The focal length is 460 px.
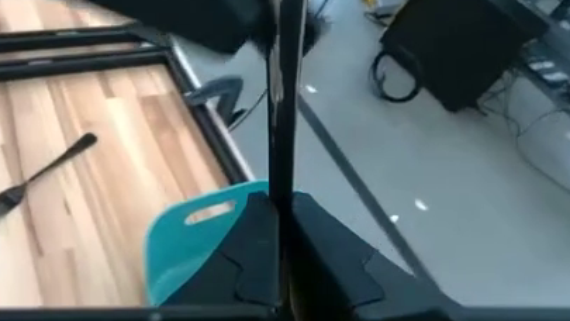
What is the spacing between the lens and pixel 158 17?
0.085 meters

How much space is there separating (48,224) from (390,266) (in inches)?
19.42

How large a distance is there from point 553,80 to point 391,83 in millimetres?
851

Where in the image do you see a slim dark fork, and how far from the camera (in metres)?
(286, 33), 0.104 metres

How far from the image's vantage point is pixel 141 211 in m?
0.535

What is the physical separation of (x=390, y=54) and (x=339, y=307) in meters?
2.562

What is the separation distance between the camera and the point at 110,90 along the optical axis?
0.625 m

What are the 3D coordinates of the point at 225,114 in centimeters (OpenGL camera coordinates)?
(-9.5, 7.4, -72.5)

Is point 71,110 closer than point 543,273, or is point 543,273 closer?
point 71,110

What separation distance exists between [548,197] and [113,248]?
2409 mm

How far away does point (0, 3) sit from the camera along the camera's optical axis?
0.631 metres

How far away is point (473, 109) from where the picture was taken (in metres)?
2.628

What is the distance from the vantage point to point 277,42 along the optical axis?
0.346ft

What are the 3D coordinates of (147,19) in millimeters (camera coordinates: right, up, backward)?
(-27, 27, -85)

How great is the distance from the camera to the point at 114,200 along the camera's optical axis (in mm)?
528

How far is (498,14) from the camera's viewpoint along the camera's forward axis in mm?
2130

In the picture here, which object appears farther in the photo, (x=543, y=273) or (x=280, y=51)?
(x=543, y=273)

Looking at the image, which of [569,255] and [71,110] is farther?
[569,255]
